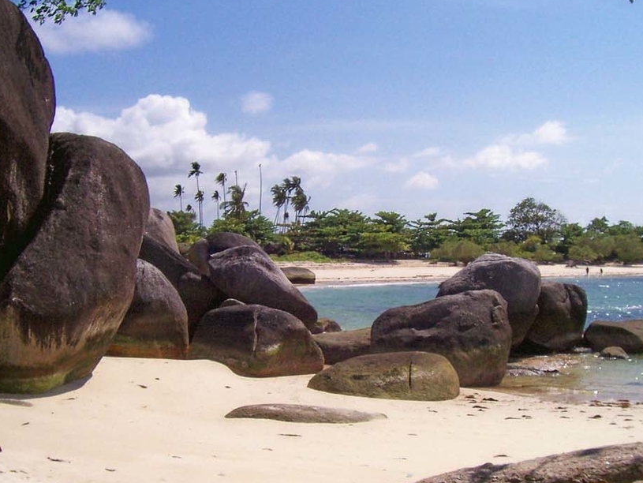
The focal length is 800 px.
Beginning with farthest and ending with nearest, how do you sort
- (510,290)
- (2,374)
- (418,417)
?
(510,290) → (418,417) → (2,374)

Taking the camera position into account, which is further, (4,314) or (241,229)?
(241,229)

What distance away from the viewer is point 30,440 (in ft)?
21.8

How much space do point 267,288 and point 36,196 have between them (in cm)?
777

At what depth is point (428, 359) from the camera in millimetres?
12096

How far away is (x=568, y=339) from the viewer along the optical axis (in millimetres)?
20975

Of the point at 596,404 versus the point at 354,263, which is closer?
the point at 596,404

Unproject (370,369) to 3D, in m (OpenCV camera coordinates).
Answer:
(0.72, 1.90, 11.70)

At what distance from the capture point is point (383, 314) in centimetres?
1596

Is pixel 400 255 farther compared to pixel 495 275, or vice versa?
pixel 400 255

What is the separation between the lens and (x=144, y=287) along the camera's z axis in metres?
11.8

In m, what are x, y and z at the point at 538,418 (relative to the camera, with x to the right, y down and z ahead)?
(2.93, 2.39, 10.51)

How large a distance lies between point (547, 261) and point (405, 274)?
21095mm

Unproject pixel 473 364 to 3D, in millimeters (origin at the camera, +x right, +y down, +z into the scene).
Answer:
(2818, 2272, 14548)

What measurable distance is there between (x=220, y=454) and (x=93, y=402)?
2398 millimetres

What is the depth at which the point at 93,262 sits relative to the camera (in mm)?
8936

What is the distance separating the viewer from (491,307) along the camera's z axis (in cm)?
1512

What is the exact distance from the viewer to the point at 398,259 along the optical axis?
76417mm

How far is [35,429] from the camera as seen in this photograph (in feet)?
23.2

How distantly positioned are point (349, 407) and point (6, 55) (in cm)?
584

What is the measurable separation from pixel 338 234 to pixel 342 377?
66.6 m

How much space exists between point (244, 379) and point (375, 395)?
2131 mm

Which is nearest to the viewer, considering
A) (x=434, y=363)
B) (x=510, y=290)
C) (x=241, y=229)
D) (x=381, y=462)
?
(x=381, y=462)
